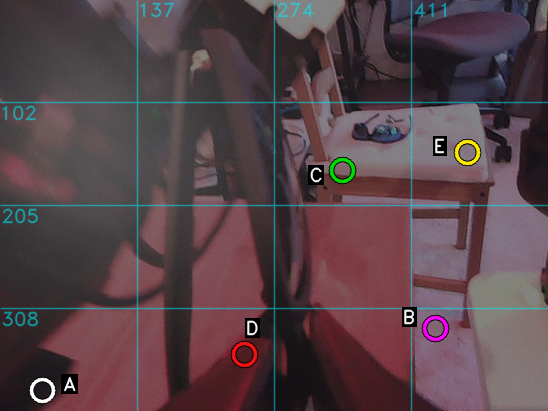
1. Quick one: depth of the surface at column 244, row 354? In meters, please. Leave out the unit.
0.10
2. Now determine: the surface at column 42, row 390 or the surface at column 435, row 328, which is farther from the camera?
surface at column 435, row 328
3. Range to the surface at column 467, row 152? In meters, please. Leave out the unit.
1.28
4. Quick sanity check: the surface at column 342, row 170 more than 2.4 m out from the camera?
no
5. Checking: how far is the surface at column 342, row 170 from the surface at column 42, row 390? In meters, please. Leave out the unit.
1.11
